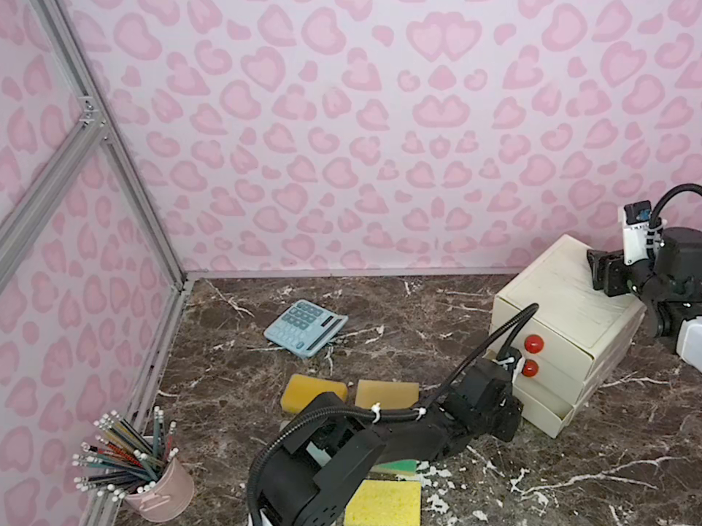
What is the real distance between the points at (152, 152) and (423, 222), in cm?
54.6
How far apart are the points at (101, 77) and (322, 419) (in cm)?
76.2
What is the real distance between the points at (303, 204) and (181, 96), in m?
0.296
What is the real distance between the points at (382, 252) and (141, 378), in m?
0.572
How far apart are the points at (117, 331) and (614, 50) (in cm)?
103.3
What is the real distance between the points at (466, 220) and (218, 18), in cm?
58.7
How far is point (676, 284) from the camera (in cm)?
73.7
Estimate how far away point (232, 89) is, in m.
0.951
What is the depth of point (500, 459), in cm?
94.6
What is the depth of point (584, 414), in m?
1.003
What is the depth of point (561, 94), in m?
0.970
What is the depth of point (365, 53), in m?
0.914
